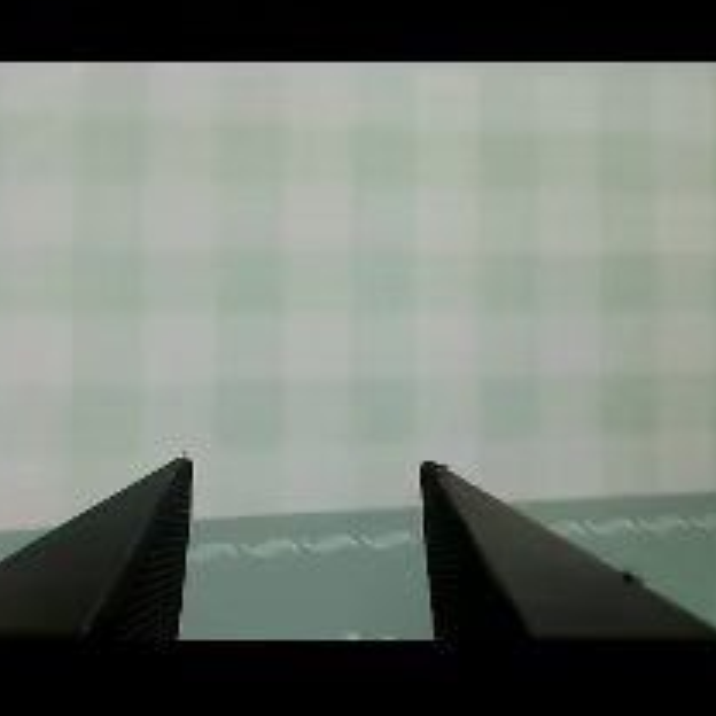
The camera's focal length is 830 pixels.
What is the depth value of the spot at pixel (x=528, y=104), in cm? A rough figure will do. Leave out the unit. 50
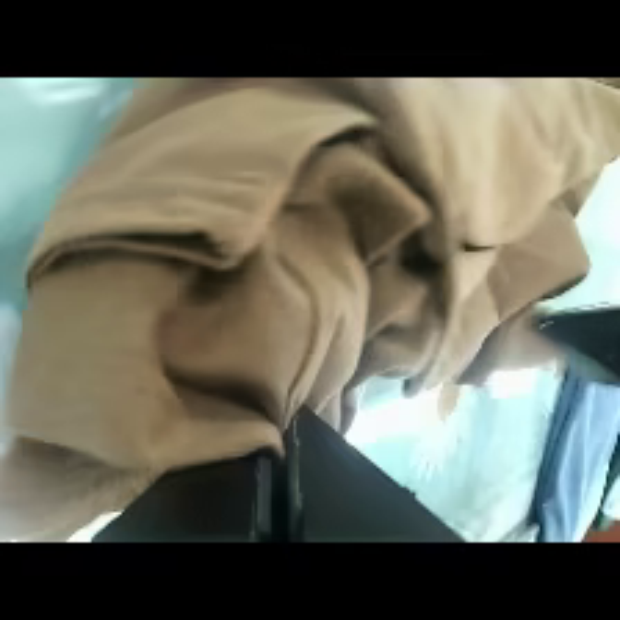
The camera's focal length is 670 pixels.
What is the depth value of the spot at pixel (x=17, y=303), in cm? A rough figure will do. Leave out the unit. 17
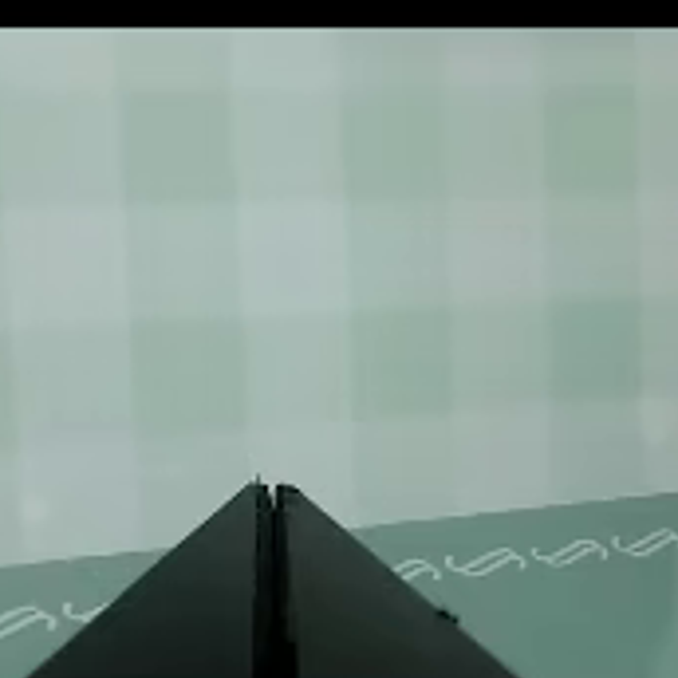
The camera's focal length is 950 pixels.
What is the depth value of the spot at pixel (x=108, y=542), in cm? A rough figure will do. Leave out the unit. 31
